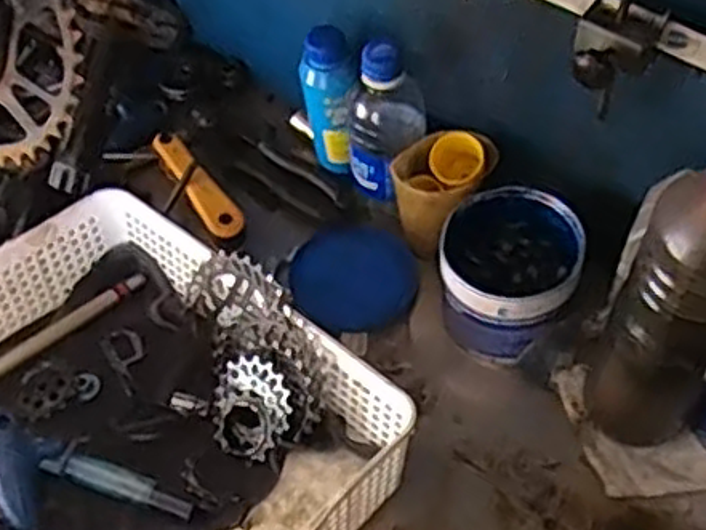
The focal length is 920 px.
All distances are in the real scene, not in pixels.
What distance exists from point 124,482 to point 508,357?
0.284 m

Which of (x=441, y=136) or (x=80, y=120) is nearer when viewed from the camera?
(x=80, y=120)

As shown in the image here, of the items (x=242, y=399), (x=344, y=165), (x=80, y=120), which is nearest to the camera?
(x=80, y=120)

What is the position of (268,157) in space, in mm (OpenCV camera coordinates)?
(-75, -94, 814)

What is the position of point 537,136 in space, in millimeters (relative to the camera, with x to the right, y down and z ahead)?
(140, -97, 703)

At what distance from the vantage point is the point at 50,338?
71.6 cm

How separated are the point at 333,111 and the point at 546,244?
198 mm

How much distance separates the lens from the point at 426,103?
732 mm

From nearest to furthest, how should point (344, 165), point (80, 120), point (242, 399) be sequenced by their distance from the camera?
1. point (80, 120)
2. point (242, 399)
3. point (344, 165)

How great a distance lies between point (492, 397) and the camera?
71.6 centimetres

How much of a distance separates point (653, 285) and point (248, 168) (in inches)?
16.01

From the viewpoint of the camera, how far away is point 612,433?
652mm

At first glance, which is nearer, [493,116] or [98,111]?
[98,111]

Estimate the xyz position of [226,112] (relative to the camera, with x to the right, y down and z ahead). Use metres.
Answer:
(-0.115, -0.139, 0.844)

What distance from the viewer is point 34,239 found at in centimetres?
69.6

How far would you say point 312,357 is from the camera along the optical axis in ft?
2.057

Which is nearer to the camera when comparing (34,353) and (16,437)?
(16,437)

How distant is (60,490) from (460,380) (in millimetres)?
305

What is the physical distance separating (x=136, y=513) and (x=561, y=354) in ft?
1.068

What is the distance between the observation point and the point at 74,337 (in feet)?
2.353

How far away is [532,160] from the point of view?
0.717 m

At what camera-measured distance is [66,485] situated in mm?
629
